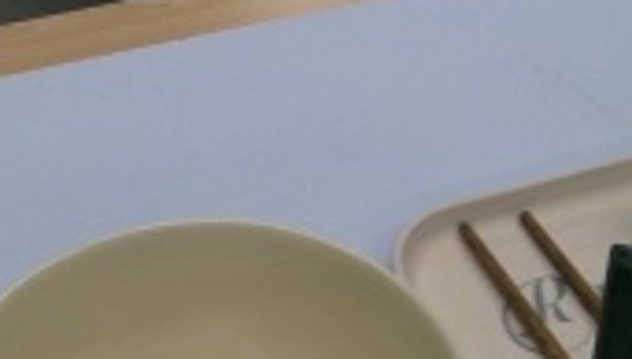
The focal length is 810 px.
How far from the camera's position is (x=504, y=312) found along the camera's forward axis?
28.1 cm

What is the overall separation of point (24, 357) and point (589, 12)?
36.1cm

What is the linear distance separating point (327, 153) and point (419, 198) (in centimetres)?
4.6

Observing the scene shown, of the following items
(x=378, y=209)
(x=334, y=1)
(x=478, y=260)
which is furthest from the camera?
(x=334, y=1)

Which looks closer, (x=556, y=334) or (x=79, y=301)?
(x=79, y=301)

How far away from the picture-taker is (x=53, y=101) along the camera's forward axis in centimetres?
37.7

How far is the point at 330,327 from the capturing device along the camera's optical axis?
213 millimetres

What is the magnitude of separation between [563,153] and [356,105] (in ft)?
0.300

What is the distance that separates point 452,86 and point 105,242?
0.231 metres

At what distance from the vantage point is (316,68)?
404mm

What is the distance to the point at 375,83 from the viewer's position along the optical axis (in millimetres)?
396

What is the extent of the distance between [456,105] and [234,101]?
0.334 ft

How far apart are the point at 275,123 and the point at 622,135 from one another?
0.150m

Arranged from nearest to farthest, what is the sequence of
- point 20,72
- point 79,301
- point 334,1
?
point 79,301, point 20,72, point 334,1

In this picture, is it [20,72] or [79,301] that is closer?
[79,301]

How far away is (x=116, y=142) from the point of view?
13.95 inches

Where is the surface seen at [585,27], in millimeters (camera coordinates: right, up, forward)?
(135, 76, 440)

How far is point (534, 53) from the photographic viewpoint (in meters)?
0.418

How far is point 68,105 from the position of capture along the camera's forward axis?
376mm

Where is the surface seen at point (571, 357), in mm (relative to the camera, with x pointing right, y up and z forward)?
(80, -57, 264)

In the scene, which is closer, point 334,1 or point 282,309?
point 282,309

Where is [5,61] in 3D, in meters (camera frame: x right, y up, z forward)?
(-0.177, 0.068, 0.443)

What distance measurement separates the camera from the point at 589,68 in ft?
1.342
